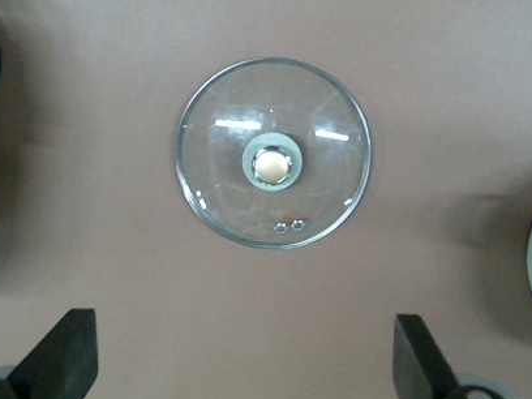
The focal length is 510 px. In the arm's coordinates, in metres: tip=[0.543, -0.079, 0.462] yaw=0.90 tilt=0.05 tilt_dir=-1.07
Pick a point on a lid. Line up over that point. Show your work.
Lid: at (275, 147)
Where the gripper would land: (276, 155)
Error right in the picture ≈ -0.001 m
Error up in the picture ≈ 0.007 m
Picture right, in the arm's axes = (cos(yaw), sin(yaw)) = (cos(0.90), sin(0.90)) = (0.622, 0.783)
Picture up, in the arm's axes = (-sin(yaw), cos(yaw)) = (-0.783, 0.622)
Move = error right · picture right + error up · picture up = -0.001 · (0.622, 0.783) + 0.007 · (-0.783, 0.622) = (-0.006, 0.004) m
Target = tip + move = (0.543, -0.079) + (-0.006, 0.004) = (0.537, -0.075) m
Distance to move = √((-0.006)² + 0.004²) = 0.007 m
Lined up before the move (within 0.02 m)? 0.007 < 0.02, so yes
